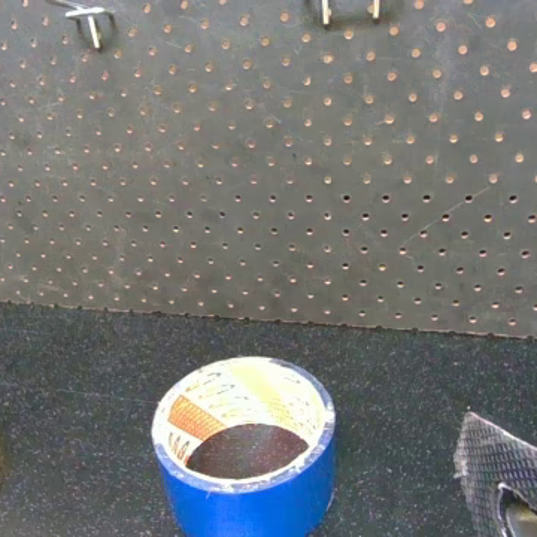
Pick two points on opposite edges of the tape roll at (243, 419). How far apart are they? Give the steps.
True size ~ 8.5 cm
Edges: (154, 446), (333, 446)
Apparent size = 333 - 154 = 179 px
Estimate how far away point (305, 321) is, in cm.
40.5
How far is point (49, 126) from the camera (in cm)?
38.5
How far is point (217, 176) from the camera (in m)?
0.369
